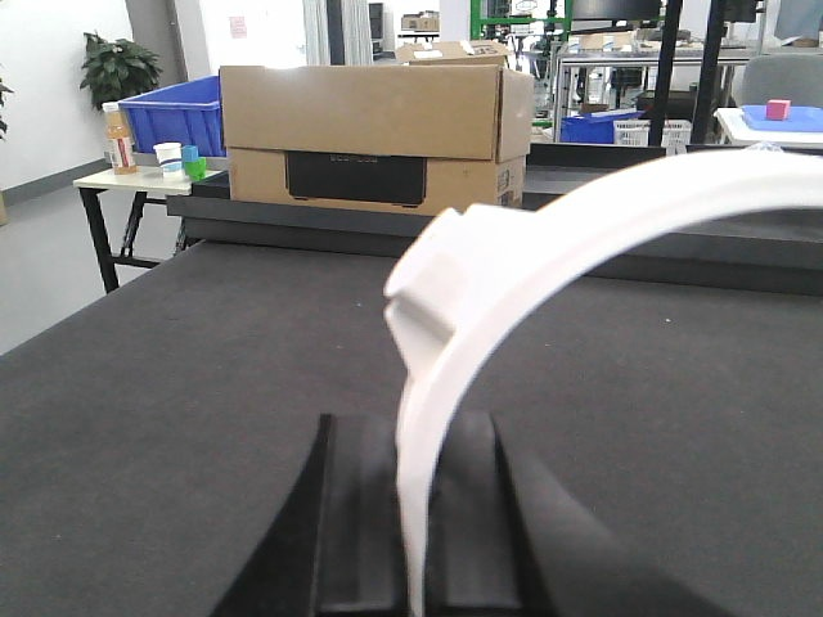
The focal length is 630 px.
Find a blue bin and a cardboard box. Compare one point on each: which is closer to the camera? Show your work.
Blue bin: at (181, 112), depth ≈ 165.7 cm
Cardboard box: at (421, 140), depth ≈ 94.3 cm
Comparison: 94.3 < 165.7
Closer: cardboard box
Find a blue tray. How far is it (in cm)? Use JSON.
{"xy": [804, 118], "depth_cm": 183.0}
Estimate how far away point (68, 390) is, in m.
0.711
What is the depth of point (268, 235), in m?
1.072
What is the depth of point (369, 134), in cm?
96.5
